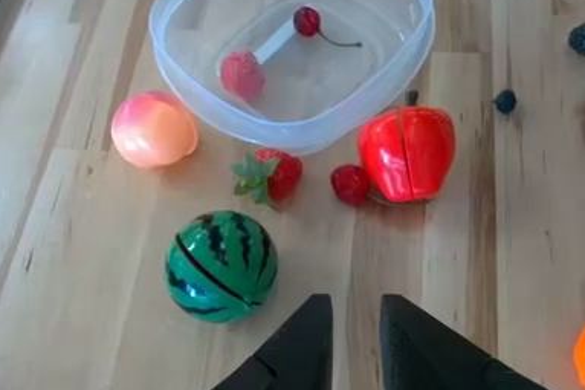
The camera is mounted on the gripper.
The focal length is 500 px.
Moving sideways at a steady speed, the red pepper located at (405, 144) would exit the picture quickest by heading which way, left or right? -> right
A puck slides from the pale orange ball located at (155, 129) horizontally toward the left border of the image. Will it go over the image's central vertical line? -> no
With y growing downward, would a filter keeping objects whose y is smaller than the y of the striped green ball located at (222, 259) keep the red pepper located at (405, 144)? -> yes
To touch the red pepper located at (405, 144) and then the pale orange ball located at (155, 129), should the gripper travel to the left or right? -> left
